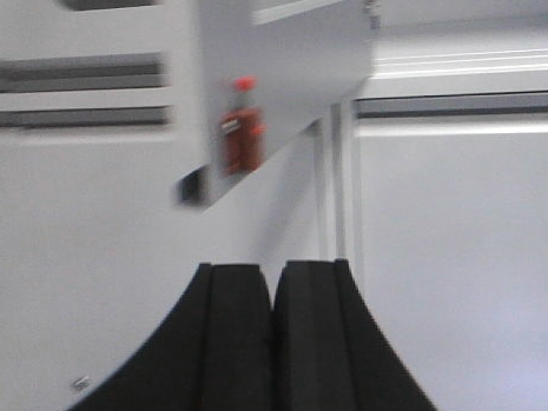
Tell which is farther away: point 322,123 or point 440,5.
A. point 322,123
B. point 440,5
Answer: B
Find which of point 436,20 and point 291,242 lies farther from the camera.
A. point 436,20
B. point 291,242
Answer: A
how far is point 256,147 from point 494,217 in real life
A. 302 millimetres
B. 713 millimetres
C. 464 millimetres
Answer: C
